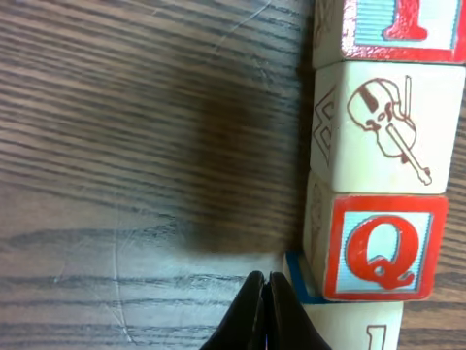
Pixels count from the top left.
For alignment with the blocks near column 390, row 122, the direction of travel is right.
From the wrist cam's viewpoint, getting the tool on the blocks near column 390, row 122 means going up.
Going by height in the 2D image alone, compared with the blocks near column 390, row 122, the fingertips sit lower.
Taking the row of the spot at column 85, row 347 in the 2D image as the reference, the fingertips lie above it.
